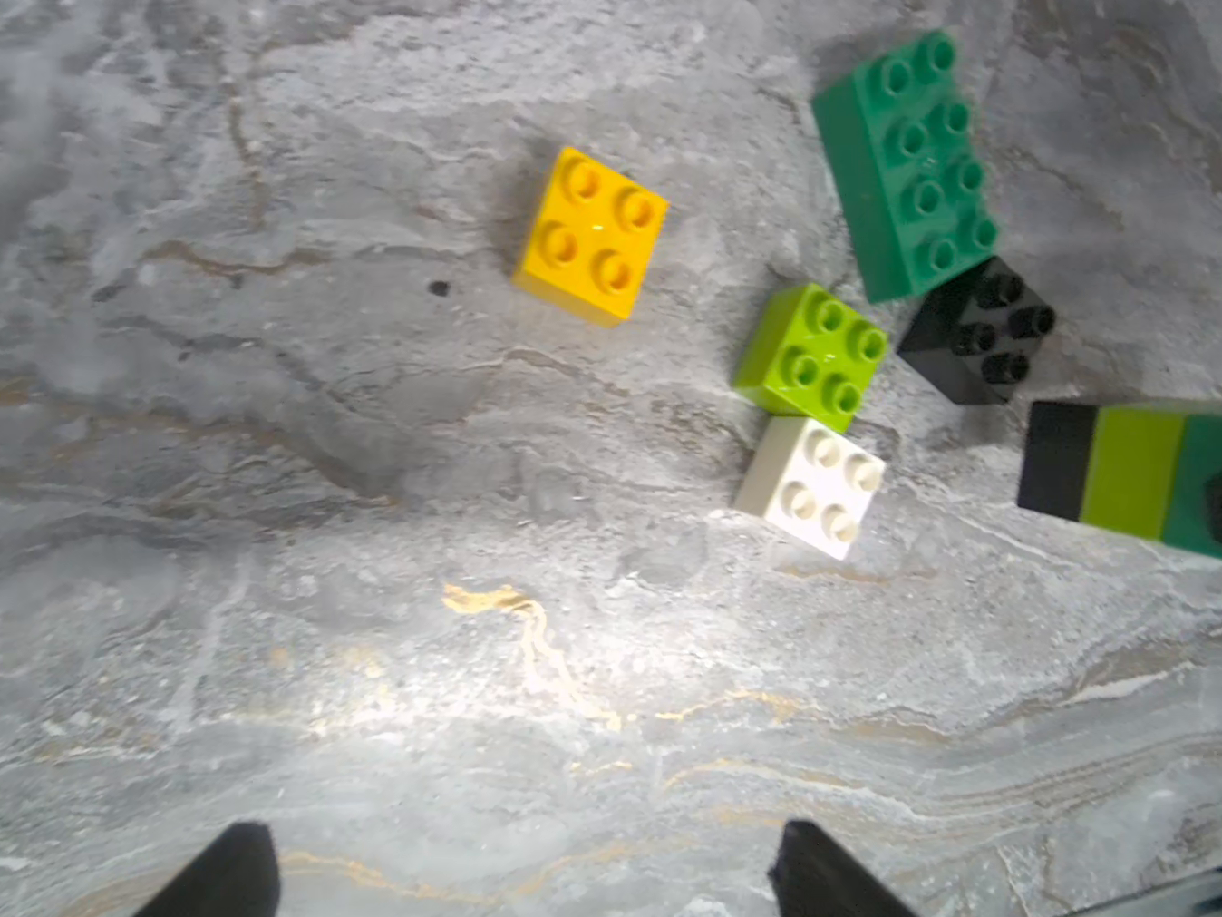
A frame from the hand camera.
If the yellow brick near <596, 224> is going to bump into the long green brick near <893, 119> by moving sideways, it has to move which way in the picture, left or right?
right

After mirroring the image top-to-bottom, which would appear higher, the lime brick near <814, 353> or the long green brick near <893, 119>?
the lime brick

Suppose the photo is turned upside down. Does the lime brick near <814, 353> end up nearer the top than the long green brick near <893, 119>?
yes

If this camera image were flipped horizontally once, which side of the lime brick near <814, 353> would the yellow brick near <596, 224> be on: left or right?
right

Which side of the photo is the long green brick near <893, 119> on, left or right?
right

